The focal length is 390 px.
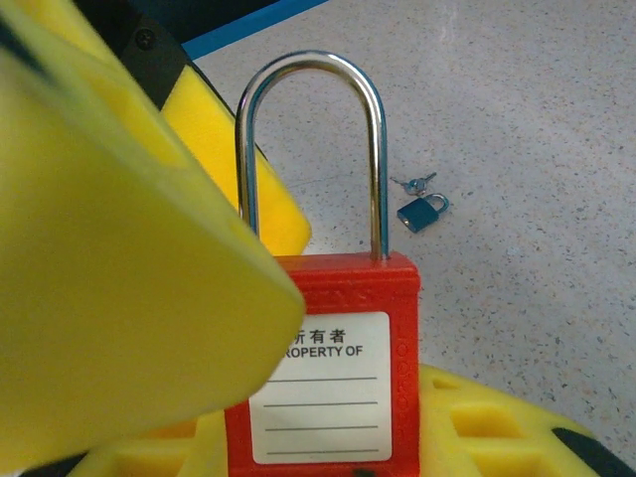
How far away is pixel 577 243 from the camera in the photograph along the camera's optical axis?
295 millimetres

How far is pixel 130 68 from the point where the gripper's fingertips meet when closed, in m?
0.103

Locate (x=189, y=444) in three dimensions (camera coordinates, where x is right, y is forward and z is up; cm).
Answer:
(-2.0, 6.0, -3.1)

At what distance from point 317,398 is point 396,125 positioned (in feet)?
1.206

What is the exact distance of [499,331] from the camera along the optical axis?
10.54 inches

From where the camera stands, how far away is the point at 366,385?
7.0 centimetres

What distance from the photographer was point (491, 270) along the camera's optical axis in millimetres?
294

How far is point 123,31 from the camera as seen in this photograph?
10.8 centimetres

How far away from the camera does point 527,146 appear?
356 mm

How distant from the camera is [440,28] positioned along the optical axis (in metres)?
0.484

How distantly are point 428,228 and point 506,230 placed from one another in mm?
61

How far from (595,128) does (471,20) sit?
225 mm

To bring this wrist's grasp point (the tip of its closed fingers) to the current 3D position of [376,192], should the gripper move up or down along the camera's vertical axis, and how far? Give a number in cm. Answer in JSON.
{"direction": "up", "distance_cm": 4.4}

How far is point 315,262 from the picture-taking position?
0.251 feet

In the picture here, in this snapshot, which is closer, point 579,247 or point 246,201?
point 246,201

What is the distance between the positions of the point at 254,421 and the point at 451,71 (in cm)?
45.6

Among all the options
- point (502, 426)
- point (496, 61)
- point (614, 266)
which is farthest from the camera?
point (496, 61)

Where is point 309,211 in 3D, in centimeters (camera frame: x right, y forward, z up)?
(-0.9, 35.1, 2.8)

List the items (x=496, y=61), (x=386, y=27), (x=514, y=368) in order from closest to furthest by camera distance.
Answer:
(x=514, y=368) < (x=496, y=61) < (x=386, y=27)

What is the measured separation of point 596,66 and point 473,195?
0.735 ft

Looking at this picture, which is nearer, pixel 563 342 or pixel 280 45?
pixel 563 342

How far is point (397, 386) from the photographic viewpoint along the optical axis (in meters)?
0.070

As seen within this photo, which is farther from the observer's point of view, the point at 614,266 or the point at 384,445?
the point at 614,266

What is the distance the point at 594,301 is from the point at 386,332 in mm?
271

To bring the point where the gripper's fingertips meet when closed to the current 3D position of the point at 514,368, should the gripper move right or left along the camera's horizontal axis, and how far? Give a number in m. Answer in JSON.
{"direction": "right", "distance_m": 0.127}

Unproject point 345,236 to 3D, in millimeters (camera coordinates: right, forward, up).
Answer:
(22, 330, 6)

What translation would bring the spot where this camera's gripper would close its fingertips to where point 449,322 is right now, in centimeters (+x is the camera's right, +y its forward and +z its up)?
(9.1, 18.3, -2.2)
